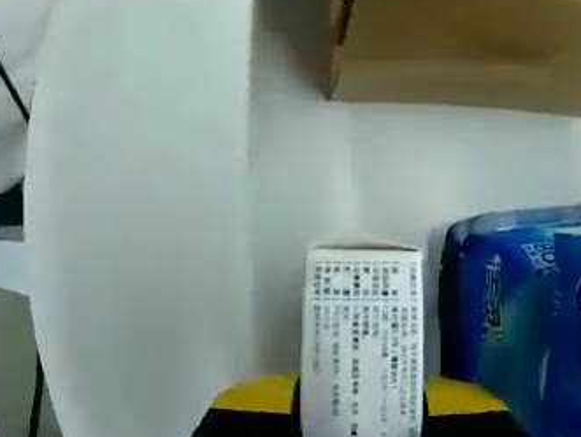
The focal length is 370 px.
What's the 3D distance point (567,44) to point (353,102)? It's about 9.0 cm.
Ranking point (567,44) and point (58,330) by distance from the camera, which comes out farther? Point (58,330) sits farther back.
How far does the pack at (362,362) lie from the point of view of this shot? It's 8.1 cm away.
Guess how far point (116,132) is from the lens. About 15.5 cm.
